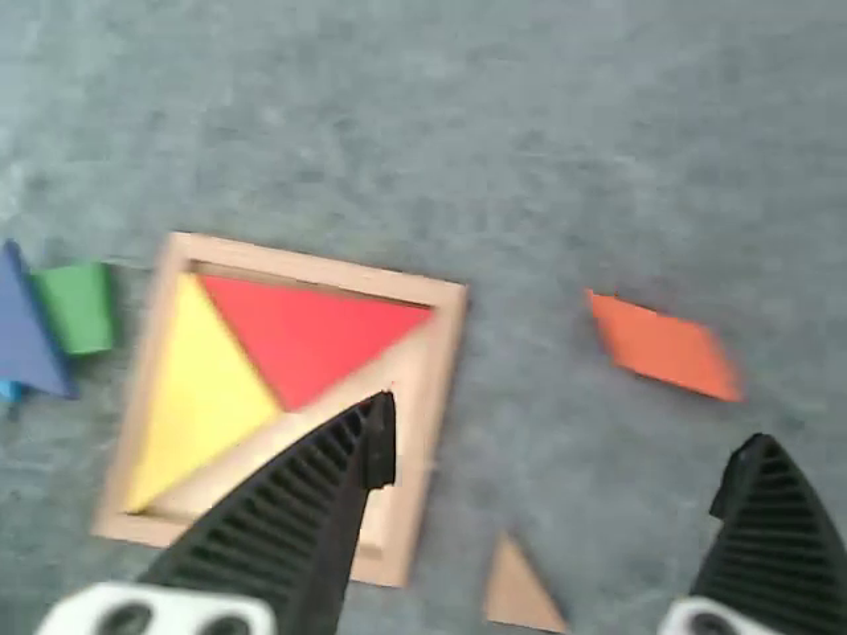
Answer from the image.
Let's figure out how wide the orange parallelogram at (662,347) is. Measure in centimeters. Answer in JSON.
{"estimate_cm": 2.9}

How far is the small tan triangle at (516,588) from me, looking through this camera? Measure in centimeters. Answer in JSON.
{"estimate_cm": 24.3}

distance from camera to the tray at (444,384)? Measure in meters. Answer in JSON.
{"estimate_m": 0.248}

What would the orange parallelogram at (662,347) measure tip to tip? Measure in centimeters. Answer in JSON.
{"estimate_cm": 6.2}

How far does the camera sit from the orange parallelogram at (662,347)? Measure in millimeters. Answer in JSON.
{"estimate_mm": 247}

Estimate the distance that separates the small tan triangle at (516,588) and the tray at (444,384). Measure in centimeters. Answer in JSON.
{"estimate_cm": 8.7}

